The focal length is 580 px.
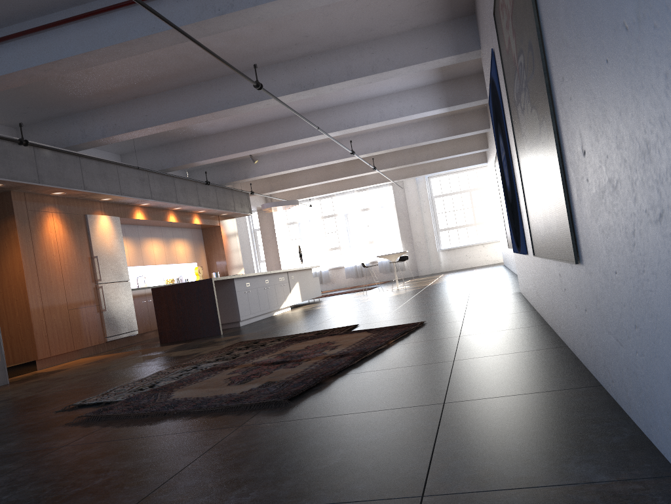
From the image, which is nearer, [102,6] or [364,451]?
[364,451]

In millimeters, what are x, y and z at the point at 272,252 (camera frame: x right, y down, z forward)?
(-3172, -422, 20929)

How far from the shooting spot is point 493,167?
50.2ft

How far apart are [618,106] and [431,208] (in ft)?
69.6

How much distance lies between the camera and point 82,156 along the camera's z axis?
374 inches

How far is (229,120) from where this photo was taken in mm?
11301

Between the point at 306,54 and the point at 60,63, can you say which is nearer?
the point at 60,63

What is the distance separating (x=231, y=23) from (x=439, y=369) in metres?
4.36

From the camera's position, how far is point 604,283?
2294mm

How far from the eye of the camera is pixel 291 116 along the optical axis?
11.7 meters

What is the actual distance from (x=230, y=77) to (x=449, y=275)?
1081cm

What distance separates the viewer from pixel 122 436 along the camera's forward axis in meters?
3.36

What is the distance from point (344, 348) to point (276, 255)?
15910 millimetres

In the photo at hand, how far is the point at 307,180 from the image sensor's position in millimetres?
17725

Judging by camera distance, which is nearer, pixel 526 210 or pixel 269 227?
pixel 526 210

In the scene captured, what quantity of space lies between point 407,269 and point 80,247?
1447 centimetres

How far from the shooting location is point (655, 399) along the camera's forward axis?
71.1 inches

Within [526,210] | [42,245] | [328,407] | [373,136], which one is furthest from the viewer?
[373,136]

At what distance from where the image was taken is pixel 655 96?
135cm

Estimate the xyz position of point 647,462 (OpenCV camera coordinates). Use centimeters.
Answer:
(89, 61, 179)

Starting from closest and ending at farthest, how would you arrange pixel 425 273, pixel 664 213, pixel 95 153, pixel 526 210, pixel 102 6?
pixel 664 213 < pixel 526 210 < pixel 102 6 < pixel 95 153 < pixel 425 273

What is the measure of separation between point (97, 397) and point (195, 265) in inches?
415

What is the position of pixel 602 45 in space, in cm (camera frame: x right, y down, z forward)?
(73, -66, 174)
